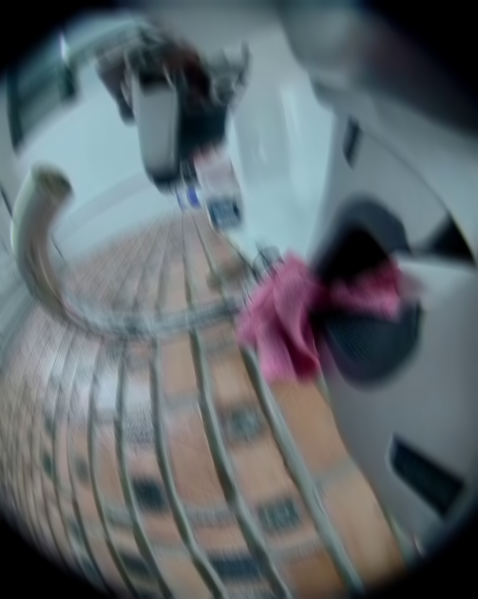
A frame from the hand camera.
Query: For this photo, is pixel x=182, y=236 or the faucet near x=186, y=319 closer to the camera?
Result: faucet near x=186, y=319
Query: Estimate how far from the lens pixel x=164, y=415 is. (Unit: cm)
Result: 12.6
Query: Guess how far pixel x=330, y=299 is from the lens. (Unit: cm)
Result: 9.2
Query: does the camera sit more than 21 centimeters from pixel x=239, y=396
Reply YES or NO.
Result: NO
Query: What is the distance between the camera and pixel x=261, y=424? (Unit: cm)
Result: 11.4
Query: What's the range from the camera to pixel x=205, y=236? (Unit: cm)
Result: 50.4
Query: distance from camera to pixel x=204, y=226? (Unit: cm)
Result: 62.2
